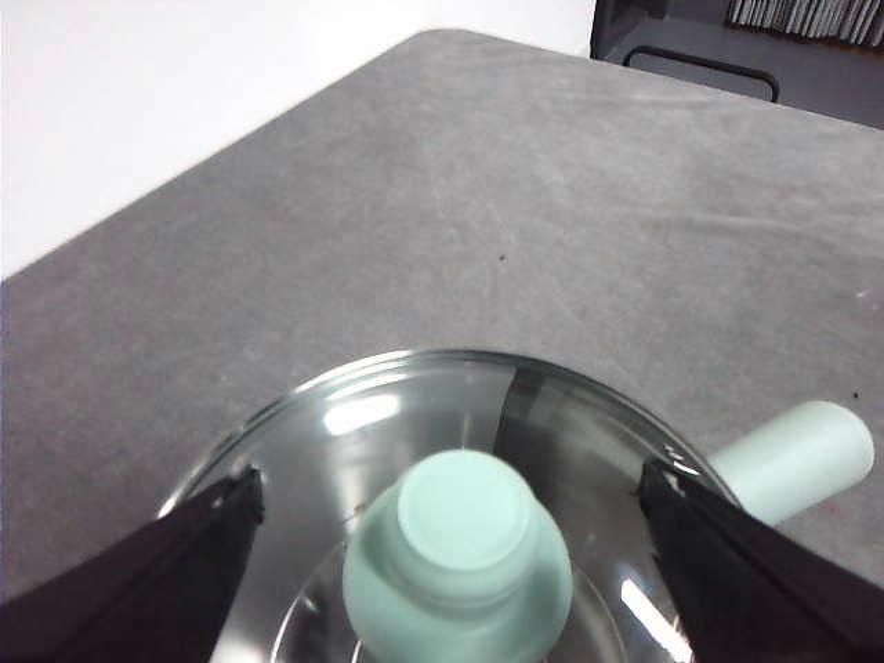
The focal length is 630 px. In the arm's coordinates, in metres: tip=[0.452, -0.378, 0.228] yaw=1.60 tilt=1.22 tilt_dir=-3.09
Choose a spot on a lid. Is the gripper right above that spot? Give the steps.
Lid: at (333, 442)
Going straight down, the gripper lands at: (458, 491)
Gap right in the image ≈ -0.039 m
Gap up in the image ≈ 0.046 m
Image right, in the arm's axes = (cos(yaw), sin(yaw)) = (cos(1.60), sin(1.60)) = (-0.029, 1.000)
Image up, in the arm's axes = (-sin(yaw), cos(yaw)) = (-1.000, -0.029)
Move = gap right * image right + gap up * image up = -0.039 * (-0.029, 1.000) + 0.046 * (-1.000, -0.029) = (-0.045, -0.040) m
Target = tip + move = (0.452, -0.378) + (-0.045, -0.040) = (0.407, -0.418) m
Distance to move = sqrt((-0.045)^2 + (-0.040)^2) = 0.060 m
Lined up (within 0.02 m)? 0.060 >= 0.02, so no
